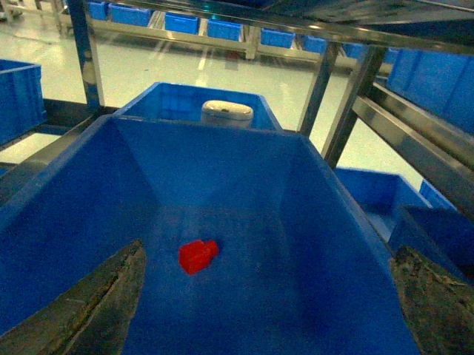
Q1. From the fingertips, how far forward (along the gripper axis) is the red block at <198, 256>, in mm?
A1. about 246 mm

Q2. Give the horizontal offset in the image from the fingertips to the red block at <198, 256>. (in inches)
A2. 3.1 in to the left

